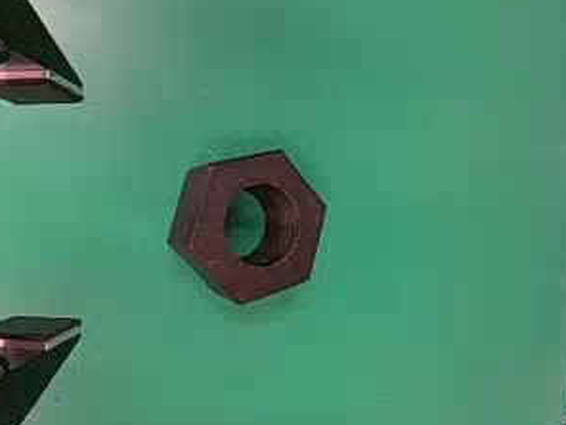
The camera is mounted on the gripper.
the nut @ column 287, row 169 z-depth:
26.0 centimetres
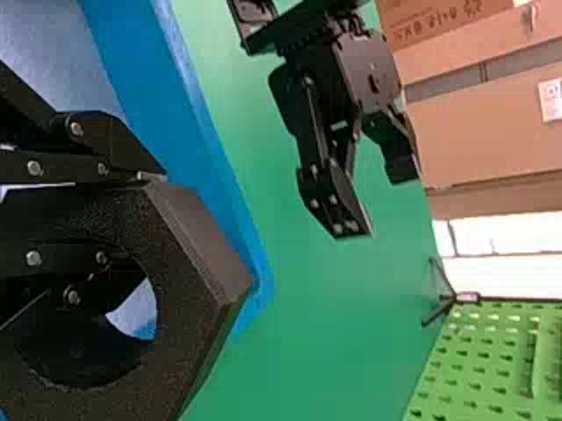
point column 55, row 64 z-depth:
33.7 centimetres
